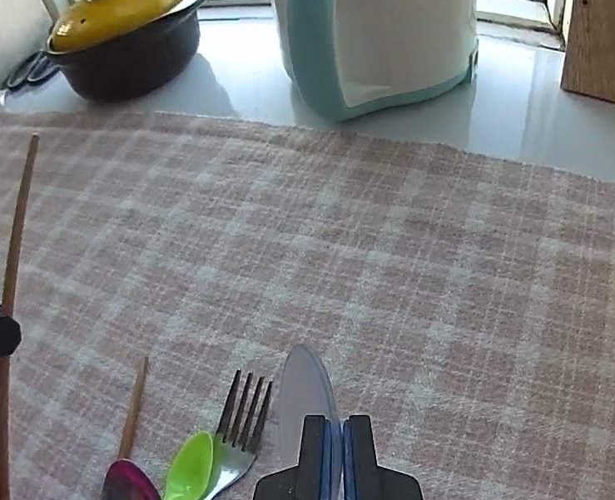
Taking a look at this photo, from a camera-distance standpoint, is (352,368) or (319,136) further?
(319,136)

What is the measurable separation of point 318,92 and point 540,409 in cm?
24.6

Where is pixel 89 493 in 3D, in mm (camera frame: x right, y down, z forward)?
(-118, 126, 233)

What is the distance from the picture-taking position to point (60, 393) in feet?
0.91

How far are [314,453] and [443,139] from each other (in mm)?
310

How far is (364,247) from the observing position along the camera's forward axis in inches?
12.11

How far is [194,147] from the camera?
0.40 metres

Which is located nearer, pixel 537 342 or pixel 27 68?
pixel 537 342

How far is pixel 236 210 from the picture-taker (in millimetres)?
346

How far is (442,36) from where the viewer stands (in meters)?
0.35

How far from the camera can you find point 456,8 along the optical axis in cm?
34.4

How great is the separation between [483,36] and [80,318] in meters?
0.45

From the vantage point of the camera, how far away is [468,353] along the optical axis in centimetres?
25.2

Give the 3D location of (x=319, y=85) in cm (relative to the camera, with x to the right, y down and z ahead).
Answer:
(0.7, -11.2, 33.6)

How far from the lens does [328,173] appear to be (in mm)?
355

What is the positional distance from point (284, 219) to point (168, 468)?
17.1cm

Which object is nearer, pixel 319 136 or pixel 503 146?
pixel 503 146

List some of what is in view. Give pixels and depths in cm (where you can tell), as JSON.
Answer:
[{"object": "green spoon", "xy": [181, 486], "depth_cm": 22.5}, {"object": "fork", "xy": [240, 428], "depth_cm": 24.7}, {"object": "yellow-lidded black casserole", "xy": [126, 32], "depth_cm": 41.6}, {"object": "translucent white spoon", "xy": [307, 386]}]
